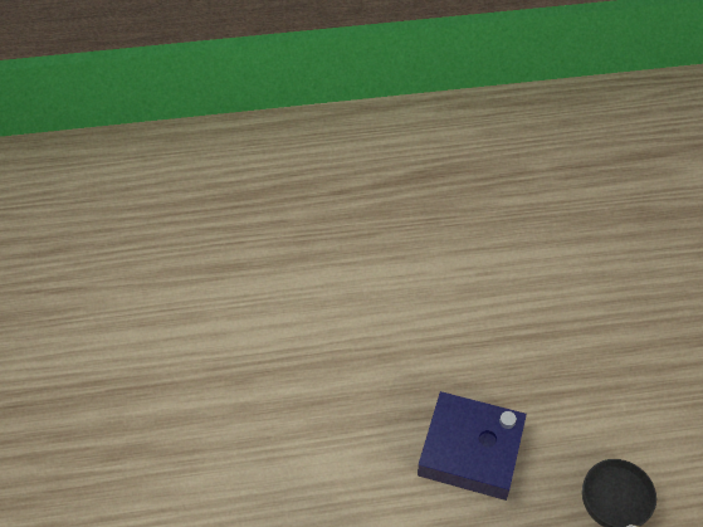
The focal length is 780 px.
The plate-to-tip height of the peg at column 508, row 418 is 0.8 cm.
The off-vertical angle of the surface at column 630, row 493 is 90°.
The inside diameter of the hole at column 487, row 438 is 1.8 cm.
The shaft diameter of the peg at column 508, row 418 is 1.5 cm.
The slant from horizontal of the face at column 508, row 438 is 0°.
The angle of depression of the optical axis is 53°.
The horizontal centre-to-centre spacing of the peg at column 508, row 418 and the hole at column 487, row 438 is 2.8 cm.
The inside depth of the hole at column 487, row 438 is 0.7 cm.
